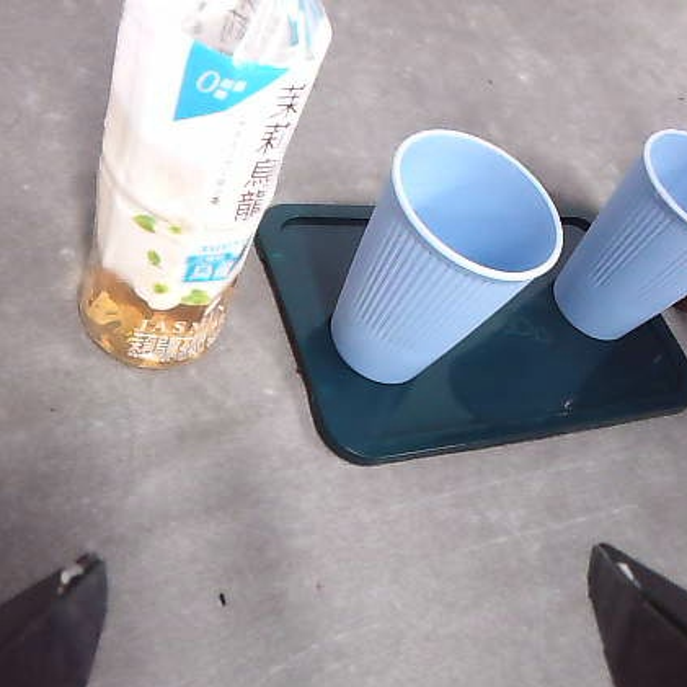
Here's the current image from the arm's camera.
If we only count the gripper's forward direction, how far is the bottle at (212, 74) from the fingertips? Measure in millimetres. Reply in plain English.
Along the tool axis, the bottle at (212, 74) sits beyond the tool tip by 132 mm.
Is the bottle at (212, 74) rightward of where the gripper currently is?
No.
